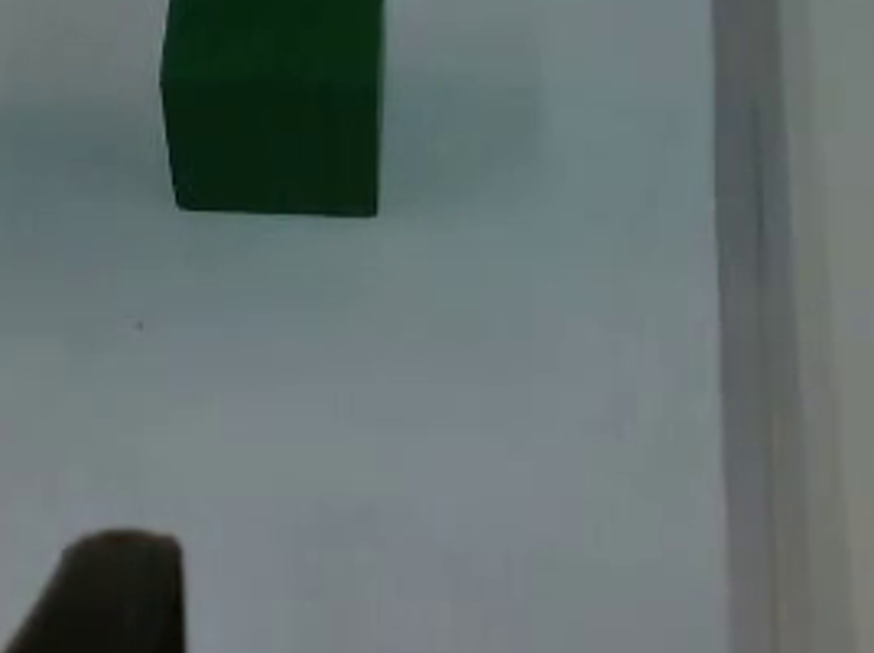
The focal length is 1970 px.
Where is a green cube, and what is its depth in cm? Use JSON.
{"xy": [268, 79], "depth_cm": 42.9}
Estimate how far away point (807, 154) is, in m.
0.475
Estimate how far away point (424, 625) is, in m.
0.401
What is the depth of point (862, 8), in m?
0.504
